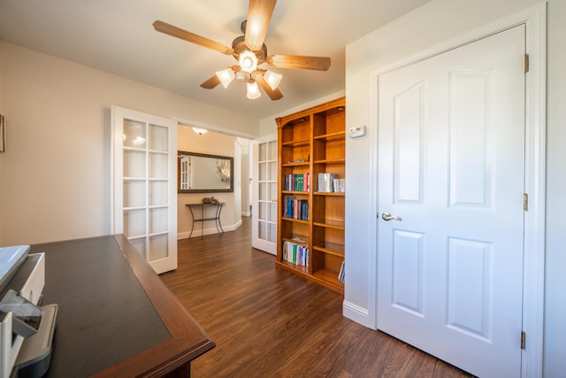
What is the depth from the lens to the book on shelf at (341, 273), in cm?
235.0
